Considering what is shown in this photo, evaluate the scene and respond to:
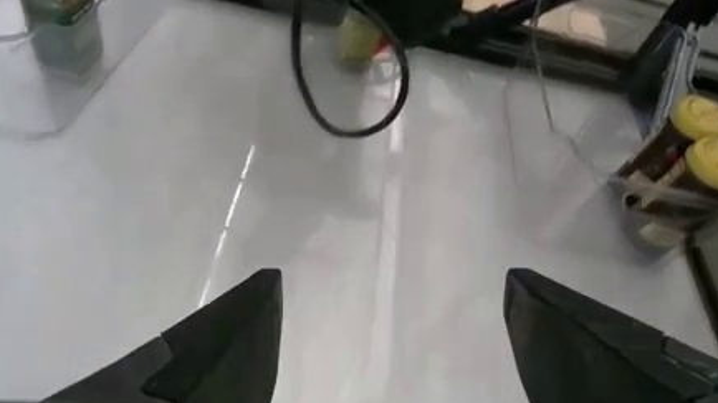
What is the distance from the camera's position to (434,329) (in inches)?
15.91

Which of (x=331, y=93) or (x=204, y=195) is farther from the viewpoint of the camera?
(x=331, y=93)

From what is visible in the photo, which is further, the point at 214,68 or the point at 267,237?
the point at 214,68

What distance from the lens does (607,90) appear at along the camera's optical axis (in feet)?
2.148

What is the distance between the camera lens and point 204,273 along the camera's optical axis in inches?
15.38

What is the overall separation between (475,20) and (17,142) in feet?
1.585

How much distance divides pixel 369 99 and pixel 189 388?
0.507 meters

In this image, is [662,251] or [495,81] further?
[495,81]

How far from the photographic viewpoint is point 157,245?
39.5cm

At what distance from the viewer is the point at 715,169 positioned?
0.428 m

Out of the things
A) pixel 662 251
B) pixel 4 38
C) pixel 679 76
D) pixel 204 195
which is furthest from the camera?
pixel 679 76

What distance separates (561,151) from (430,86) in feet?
0.505

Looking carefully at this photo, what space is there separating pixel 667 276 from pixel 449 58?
12.72 inches

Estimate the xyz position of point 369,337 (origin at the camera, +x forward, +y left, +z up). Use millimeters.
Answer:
(389, -7, -98)

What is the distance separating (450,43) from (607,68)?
207 mm

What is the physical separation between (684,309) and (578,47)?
342 millimetres

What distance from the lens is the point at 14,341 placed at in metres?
0.332

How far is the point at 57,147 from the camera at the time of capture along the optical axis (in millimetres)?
428

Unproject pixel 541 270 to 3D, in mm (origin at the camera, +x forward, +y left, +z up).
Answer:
(463, -156, -59)

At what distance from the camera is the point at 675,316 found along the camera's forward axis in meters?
0.466

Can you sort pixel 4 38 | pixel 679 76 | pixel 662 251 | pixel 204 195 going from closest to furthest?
pixel 4 38
pixel 204 195
pixel 662 251
pixel 679 76

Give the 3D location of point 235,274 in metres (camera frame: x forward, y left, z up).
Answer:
(0.396, 0.092, -0.054)

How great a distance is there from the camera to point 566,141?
57.6 cm
